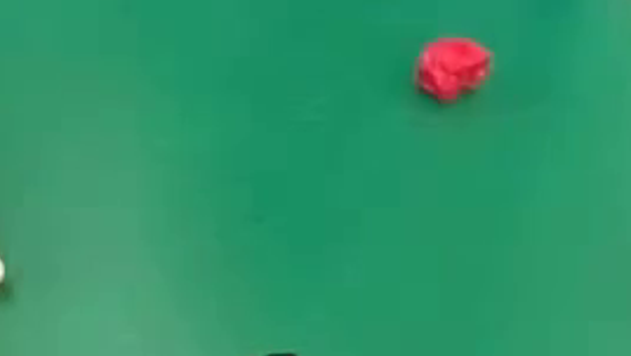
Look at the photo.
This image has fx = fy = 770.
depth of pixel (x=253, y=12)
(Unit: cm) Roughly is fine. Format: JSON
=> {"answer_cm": 40}
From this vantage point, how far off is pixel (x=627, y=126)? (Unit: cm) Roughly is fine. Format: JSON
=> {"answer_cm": 38}
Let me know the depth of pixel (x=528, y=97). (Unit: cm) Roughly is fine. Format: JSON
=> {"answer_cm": 38}
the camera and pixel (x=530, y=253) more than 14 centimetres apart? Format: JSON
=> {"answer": true}
